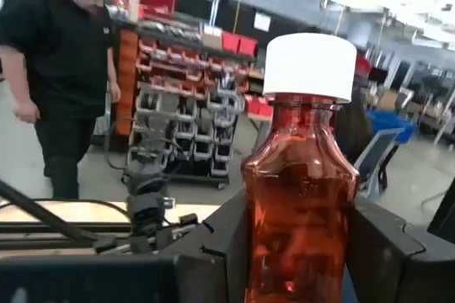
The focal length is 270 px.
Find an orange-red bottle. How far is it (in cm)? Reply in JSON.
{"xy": [302, 202], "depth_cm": 7.7}
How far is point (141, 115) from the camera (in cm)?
204.7
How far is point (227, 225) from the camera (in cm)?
7.2
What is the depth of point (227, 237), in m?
0.066
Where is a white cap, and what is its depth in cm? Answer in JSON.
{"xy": [309, 68], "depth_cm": 7.9}
